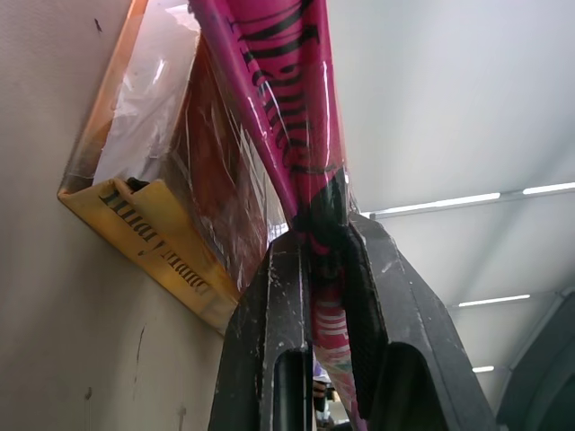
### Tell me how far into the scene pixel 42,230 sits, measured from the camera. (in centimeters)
7.9 centimeters

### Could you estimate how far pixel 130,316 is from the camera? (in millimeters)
105 millimeters

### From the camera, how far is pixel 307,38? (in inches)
2.7 inches

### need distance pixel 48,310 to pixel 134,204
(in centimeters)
3.0 centimeters

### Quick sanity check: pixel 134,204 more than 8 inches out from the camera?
No

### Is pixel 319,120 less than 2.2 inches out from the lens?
No

